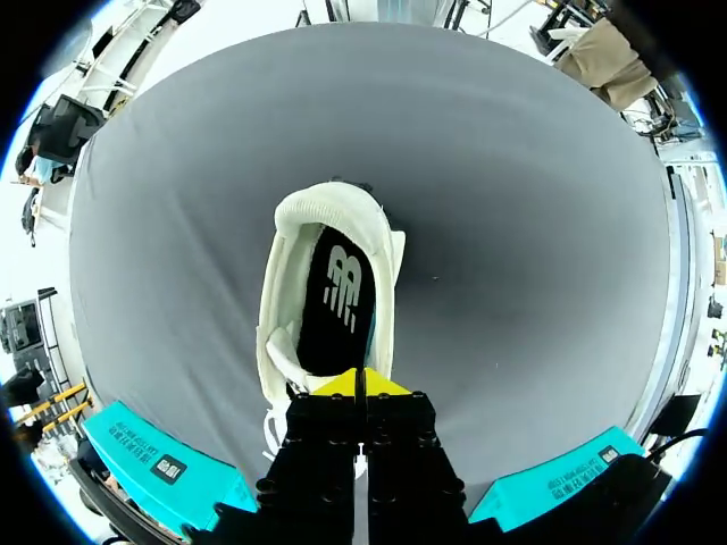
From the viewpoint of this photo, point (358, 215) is 11 cm away.
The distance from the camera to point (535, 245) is 20 cm.
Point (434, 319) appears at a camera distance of 21 cm.
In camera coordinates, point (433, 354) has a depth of 21 cm.
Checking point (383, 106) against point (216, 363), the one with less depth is point (383, 106).
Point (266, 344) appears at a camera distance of 13 cm.
